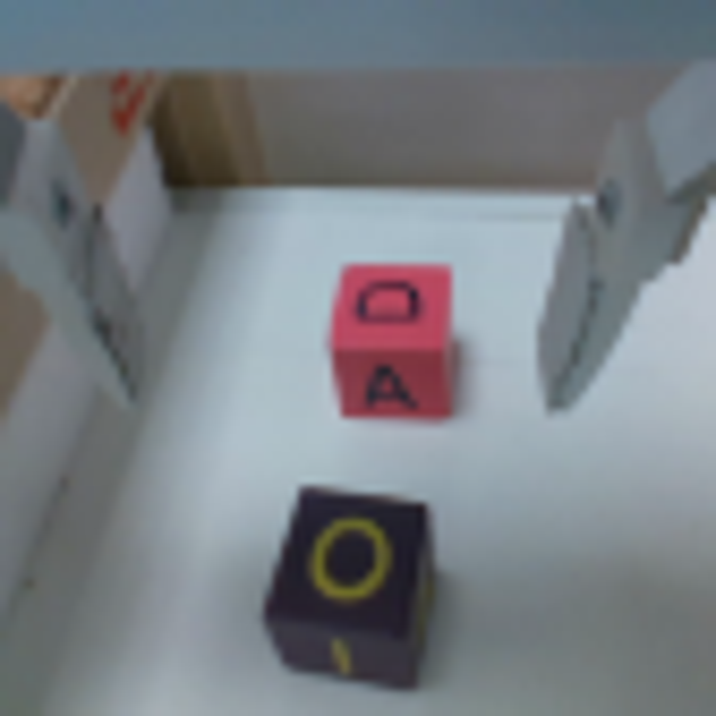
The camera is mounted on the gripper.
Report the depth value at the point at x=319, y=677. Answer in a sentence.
The estimated depth of the point at x=319, y=677 from the camera is 23.6 centimeters.
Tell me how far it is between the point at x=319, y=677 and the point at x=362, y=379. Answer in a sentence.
The Euclidean distance from the point at x=319, y=677 to the point at x=362, y=379 measures 8.7 centimeters.
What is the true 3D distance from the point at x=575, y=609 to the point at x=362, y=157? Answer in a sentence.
The vector from the point at x=575, y=609 to the point at x=362, y=157 has a length of 26.6 centimeters.
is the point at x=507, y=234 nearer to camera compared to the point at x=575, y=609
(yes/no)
No
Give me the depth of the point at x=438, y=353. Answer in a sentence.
The depth of the point at x=438, y=353 is 26.0 centimeters.
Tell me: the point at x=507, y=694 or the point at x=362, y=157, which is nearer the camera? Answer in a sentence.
Measured from the camera, the closer of the point at x=507, y=694 and the point at x=362, y=157 is the point at x=507, y=694.
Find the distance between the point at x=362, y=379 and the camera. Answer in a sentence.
In this image, the depth of the point at x=362, y=379 is roughly 27.4 centimeters.
